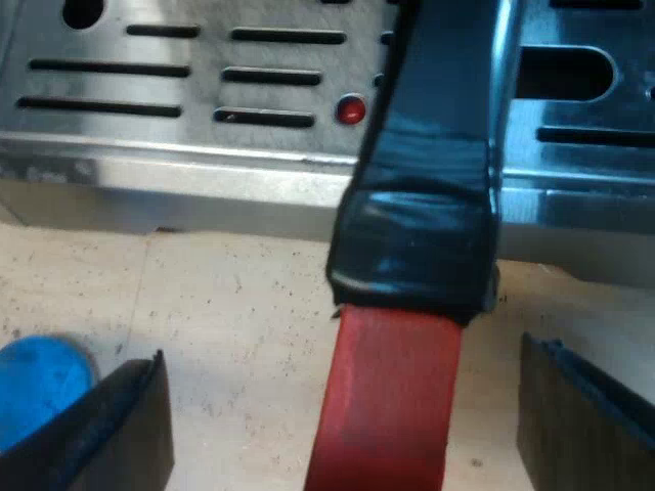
Compare the depth of the point at 560,254 and the point at 410,207. Which is farther? Return JSON.
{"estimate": "point at 560,254"}

is the point at 456,98 nearer to camera compared to the point at 562,297
Return JSON.
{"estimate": true}

Length of the straight line joining the point at 562,297 and the point at 410,207? (Unit: millimetres) No need to be exact. Return JSON.
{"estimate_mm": 162}

